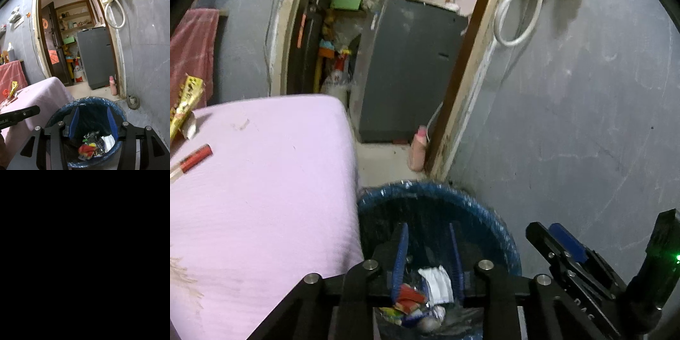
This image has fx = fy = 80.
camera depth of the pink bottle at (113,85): 88.0cm
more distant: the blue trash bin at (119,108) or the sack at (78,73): the sack
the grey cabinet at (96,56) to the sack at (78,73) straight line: 68.4cm
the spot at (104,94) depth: 102.1cm
